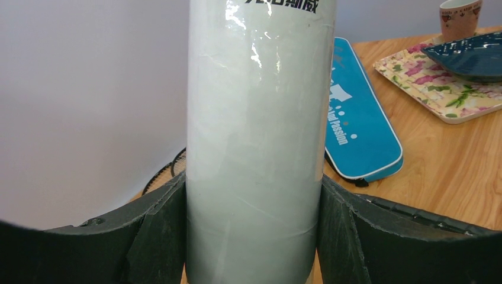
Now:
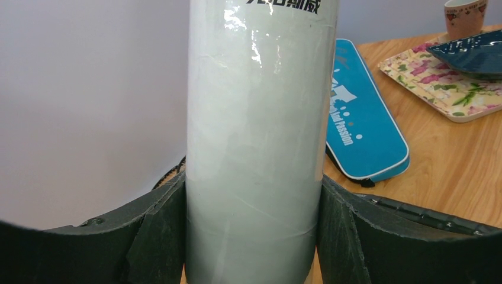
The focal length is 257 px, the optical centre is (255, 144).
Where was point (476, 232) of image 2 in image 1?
[466, 232]
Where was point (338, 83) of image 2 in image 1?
[333, 82]
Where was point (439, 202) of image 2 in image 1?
[431, 202]
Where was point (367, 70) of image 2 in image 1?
[363, 69]
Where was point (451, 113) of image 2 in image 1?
[444, 115]
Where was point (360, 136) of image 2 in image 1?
[354, 136]
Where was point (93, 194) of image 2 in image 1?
[85, 191]
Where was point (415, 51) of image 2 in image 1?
[410, 51]
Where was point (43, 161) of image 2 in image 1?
[34, 156]
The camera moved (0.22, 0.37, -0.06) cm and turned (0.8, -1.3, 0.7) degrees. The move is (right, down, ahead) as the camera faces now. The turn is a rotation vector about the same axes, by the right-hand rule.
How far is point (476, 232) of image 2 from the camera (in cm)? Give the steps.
Match in image 1: (466, 232)
Lens distortion: small
With the camera's turn undone = (466, 232) rotated by (-0.8, 1.3, -0.7) degrees = (478, 235)
Shift in y = 235 - 232 = 3 px, too small to triangulate
Estimated depth ≈ 25.6 cm
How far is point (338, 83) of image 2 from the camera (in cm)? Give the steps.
Match in image 1: (333, 82)
Lens distortion: small
With the camera's turn undone = (333, 82) rotated by (-0.8, 1.3, -0.7) degrees = (338, 84)
Shift in y = 84 - 83 = 1 px, too small to triangulate
Estimated depth ≈ 63.2 cm
